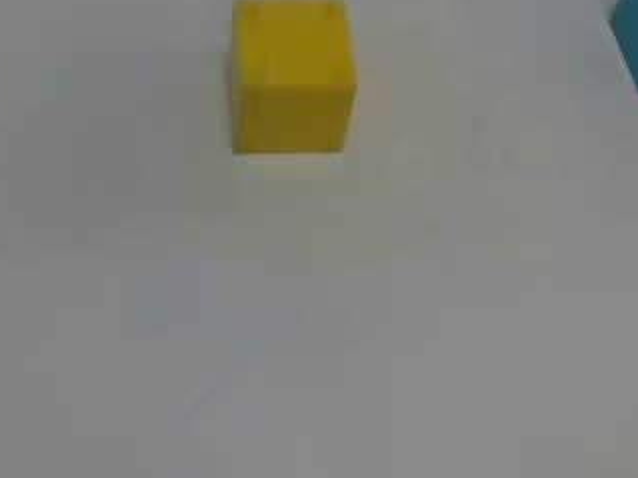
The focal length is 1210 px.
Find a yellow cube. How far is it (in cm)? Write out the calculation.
Position in the image: (293, 73)
Edges: (231, 76), (355, 76)
Span in pixels = 355 - 231 = 124 px
Physical span ≈ 4.3 cm
Depth = focal length × physical span / span in pixels = 1210 × 4.3 / 124 = 42.0 cm
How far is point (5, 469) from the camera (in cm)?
36.5
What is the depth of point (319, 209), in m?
0.430
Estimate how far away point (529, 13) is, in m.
0.495
